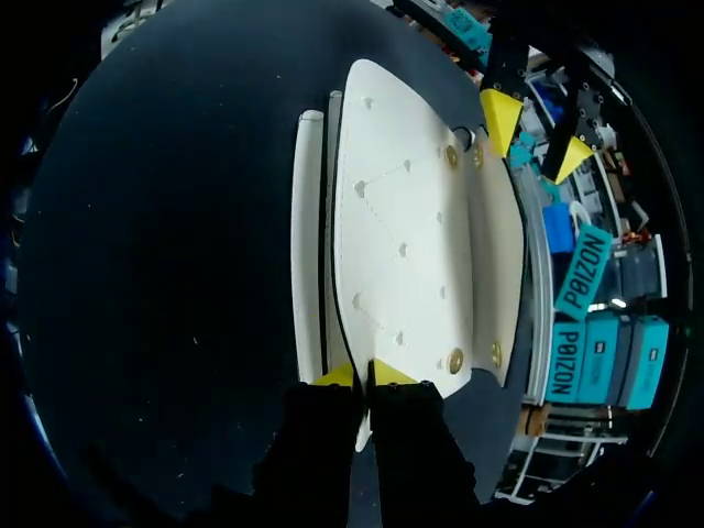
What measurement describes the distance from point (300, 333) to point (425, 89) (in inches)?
13.29

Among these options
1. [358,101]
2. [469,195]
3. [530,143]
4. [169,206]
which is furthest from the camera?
[530,143]

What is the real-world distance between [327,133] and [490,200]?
133mm

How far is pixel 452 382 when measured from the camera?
17.3 cm

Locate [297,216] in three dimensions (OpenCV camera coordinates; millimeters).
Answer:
(-38, -33, 127)

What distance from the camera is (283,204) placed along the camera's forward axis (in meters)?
0.12

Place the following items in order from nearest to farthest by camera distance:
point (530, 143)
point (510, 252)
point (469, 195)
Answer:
point (510, 252) → point (469, 195) → point (530, 143)

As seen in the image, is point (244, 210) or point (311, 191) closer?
point (244, 210)

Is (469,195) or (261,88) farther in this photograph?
(469,195)

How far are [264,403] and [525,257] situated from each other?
0.597 ft

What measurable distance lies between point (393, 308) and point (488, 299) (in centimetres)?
9.2

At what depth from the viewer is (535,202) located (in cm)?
72.3

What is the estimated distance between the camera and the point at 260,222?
0.11 m

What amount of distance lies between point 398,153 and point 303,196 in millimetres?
66

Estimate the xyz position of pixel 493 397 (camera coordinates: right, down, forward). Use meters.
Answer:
(0.187, 0.181, 0.267)

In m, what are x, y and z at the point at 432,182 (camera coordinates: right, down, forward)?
(0.050, -0.068, 0.158)

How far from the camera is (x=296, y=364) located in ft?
0.39

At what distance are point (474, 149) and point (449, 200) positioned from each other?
0.194ft

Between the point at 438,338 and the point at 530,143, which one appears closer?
the point at 438,338

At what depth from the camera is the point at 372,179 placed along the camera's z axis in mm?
119

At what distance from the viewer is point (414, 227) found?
142 millimetres

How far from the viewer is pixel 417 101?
153 millimetres

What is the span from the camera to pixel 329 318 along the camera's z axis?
0.13m
